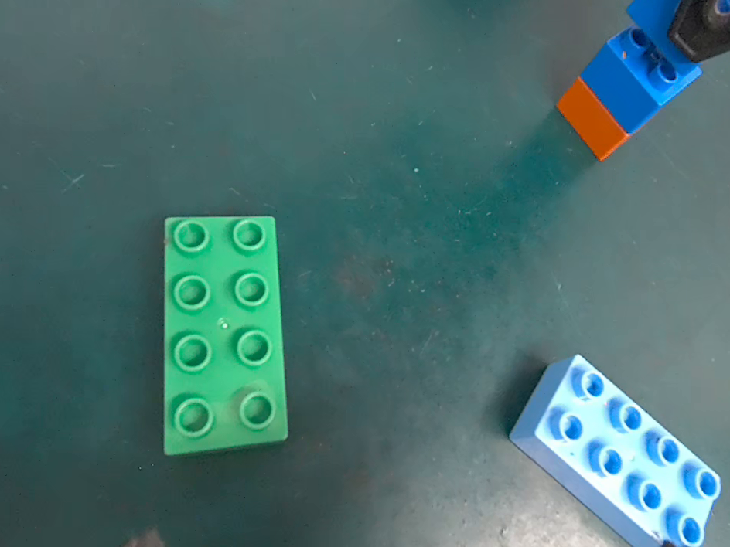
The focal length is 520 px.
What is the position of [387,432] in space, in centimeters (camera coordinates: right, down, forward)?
(0.8, 4.8, 16.5)

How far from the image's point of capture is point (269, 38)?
0.20 metres

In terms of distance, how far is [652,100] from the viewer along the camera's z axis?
0.606ft

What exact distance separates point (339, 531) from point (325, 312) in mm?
63

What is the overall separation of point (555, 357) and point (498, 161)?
3.02 inches

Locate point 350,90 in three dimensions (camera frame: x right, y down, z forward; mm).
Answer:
(-4, -66, 205)

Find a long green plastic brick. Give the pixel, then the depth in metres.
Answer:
(226,334), 0.149 metres

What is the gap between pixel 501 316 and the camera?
0.19m

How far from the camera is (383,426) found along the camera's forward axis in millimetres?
166

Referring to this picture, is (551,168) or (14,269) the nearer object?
(14,269)

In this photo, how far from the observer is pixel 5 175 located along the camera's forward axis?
6.72 inches

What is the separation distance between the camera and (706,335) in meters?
0.20

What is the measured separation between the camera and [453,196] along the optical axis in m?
0.20

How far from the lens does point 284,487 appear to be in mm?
155

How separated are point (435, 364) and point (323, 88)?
107 mm

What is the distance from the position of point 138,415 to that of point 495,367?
0.11 m

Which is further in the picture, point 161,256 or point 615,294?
point 615,294
